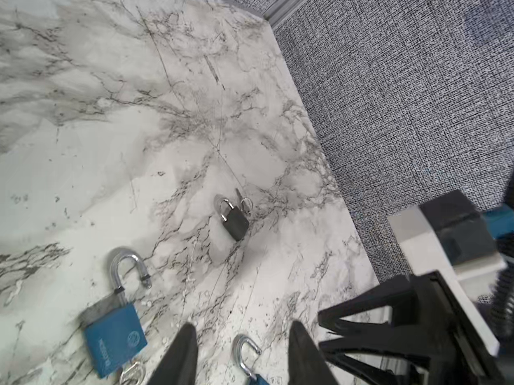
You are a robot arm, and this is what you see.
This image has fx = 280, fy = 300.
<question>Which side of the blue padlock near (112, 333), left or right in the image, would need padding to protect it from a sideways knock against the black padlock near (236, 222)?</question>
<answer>right</answer>
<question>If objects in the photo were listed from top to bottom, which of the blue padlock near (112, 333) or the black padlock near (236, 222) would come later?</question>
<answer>the blue padlock</answer>
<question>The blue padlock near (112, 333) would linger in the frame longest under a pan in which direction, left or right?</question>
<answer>left</answer>
